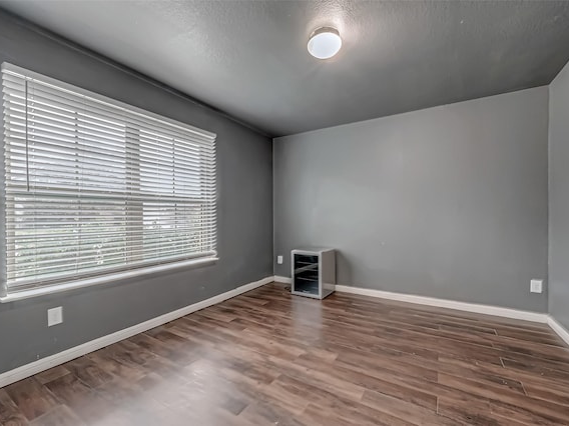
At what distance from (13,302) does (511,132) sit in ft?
14.8

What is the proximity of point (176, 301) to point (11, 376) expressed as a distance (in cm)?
129

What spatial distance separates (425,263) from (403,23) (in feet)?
8.34

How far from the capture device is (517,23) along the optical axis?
1822mm

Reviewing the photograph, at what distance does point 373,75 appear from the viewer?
2473 millimetres

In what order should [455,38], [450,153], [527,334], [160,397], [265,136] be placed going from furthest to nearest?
[265,136]
[450,153]
[527,334]
[455,38]
[160,397]

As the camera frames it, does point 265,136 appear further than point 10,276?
Yes

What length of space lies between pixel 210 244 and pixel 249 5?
2.43 meters

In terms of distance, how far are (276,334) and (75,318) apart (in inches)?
63.7

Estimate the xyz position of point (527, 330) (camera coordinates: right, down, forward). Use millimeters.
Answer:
(2233, 1086, 2566)

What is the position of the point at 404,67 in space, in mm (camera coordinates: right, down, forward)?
(1023, -1252, 2351)

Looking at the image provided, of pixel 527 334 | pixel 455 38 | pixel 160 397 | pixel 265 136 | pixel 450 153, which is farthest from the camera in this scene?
pixel 265 136

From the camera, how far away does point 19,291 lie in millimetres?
1738

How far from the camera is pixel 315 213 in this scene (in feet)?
13.2

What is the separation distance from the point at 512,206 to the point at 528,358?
150cm

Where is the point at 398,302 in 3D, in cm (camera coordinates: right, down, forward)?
(138, 110, 334)

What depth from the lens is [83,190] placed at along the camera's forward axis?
6.71 ft

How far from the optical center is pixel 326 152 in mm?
3937

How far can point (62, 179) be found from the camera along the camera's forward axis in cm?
193

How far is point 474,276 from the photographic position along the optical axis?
9.99ft

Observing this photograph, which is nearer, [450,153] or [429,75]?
[429,75]

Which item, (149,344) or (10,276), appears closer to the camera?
(10,276)

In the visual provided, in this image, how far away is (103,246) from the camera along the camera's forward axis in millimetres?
2190
